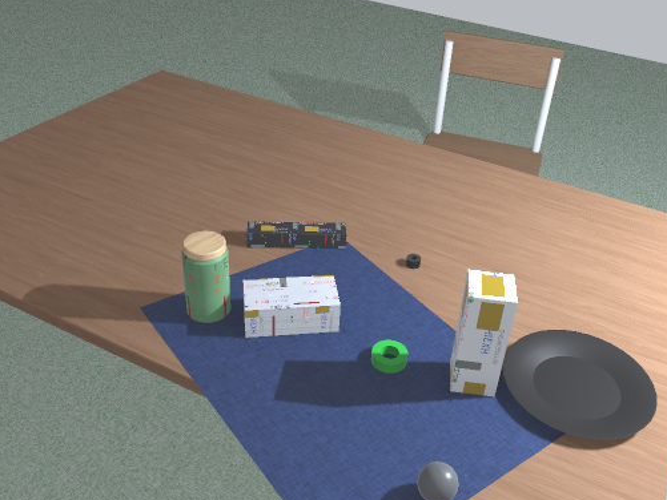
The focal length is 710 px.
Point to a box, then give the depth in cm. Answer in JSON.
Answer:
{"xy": [482, 331], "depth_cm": 108.7}

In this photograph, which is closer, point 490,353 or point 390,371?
point 490,353

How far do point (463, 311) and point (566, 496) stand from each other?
301 mm

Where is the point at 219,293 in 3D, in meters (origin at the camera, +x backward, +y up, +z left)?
(-1.247, -0.076, 0.198)

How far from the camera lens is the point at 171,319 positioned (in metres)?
1.28

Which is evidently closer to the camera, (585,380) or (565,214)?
(585,380)

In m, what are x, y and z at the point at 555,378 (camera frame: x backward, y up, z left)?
(-1.197, -0.218, -0.377)

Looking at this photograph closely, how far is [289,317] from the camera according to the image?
1.24 metres

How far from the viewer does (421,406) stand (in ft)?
3.74

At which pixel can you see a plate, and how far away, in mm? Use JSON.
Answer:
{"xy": [579, 384], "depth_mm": 1186}

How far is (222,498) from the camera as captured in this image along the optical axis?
6.258 feet

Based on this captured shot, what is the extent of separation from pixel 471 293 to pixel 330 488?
1.141ft

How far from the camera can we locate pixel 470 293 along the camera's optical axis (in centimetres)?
106.0

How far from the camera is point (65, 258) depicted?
1.42 meters

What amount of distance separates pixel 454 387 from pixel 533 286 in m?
0.35

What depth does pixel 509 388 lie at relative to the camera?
1.15 meters

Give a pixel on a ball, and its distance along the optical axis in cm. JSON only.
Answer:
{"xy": [437, 483], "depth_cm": 95.9}

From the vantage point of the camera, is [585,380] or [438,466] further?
[585,380]

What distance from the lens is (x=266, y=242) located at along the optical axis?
4.829ft

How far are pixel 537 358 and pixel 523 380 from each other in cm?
6.9
